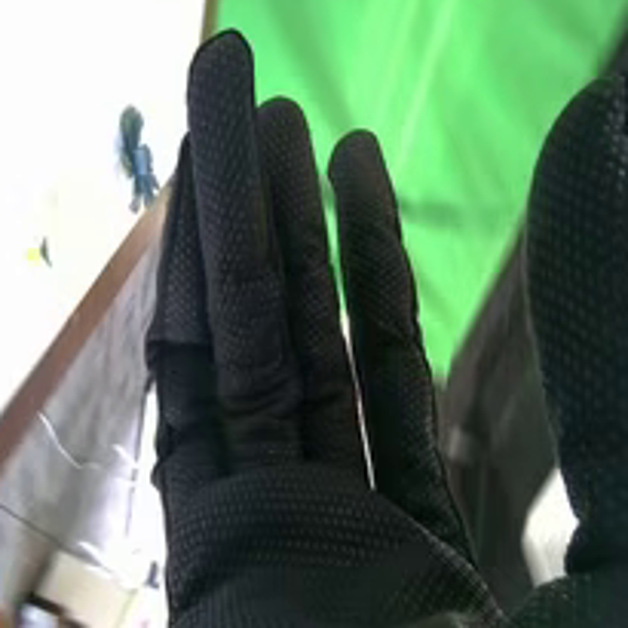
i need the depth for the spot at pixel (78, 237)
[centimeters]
22.4 centimeters.

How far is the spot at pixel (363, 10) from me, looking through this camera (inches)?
49.1 inches.

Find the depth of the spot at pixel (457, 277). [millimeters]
1481 millimeters.

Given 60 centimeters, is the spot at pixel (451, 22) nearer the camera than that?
No.

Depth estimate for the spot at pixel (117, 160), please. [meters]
0.251 meters.

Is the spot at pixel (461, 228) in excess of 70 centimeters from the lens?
Yes.

